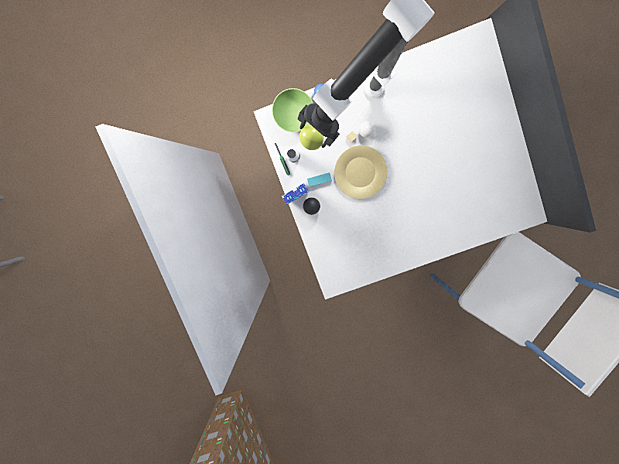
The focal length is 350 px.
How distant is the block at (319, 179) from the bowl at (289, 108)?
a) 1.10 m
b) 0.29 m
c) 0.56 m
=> b
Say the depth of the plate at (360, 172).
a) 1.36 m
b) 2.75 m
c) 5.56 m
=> a
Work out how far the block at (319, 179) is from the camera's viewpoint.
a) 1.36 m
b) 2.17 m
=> a
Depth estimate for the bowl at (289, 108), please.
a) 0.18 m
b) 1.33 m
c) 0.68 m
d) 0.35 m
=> b
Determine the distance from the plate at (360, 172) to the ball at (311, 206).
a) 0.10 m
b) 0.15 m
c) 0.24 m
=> c
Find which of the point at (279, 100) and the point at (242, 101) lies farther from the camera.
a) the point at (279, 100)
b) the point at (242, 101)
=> b
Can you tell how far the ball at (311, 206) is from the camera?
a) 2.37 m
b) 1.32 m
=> b
